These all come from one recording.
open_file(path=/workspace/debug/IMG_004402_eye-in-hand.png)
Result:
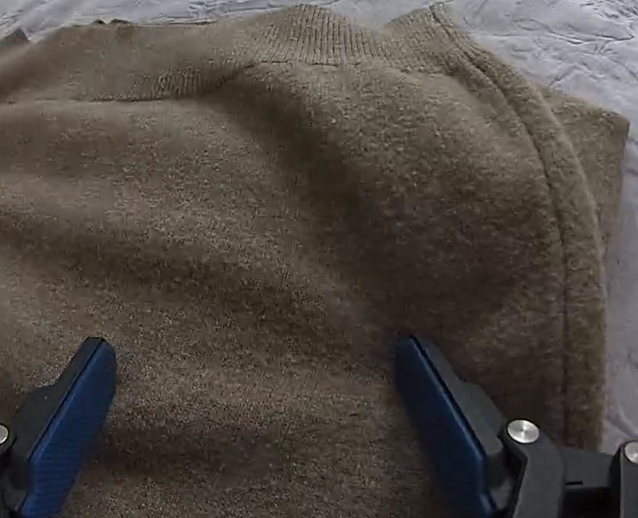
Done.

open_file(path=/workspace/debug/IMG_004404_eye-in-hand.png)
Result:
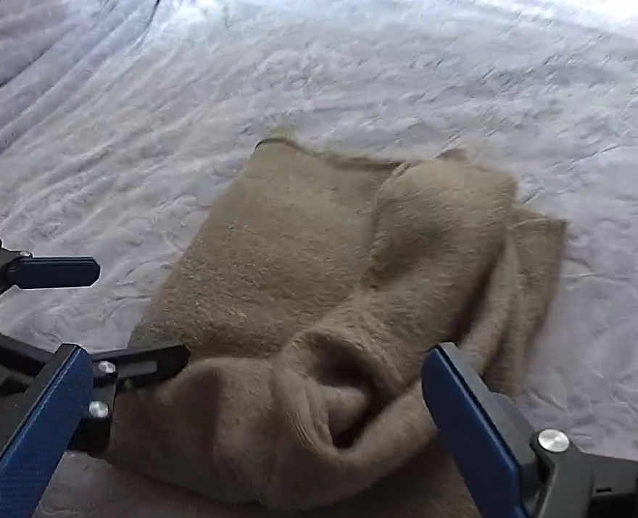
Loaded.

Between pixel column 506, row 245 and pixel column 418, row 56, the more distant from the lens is pixel column 418, row 56.
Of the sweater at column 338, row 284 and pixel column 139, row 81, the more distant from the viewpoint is pixel column 139, row 81.
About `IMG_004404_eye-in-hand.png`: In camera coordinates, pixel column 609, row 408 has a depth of 18 centimeters.
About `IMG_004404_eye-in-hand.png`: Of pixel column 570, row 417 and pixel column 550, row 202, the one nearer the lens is pixel column 570, row 417.
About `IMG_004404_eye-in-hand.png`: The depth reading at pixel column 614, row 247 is 24 centimeters.
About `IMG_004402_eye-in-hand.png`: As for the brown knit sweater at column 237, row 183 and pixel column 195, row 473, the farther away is the brown knit sweater at column 237, row 183.
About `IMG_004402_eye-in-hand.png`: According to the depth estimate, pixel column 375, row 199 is 13 centimeters from the camera.
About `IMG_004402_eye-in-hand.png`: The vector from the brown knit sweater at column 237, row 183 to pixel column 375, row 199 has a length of 5 centimeters.
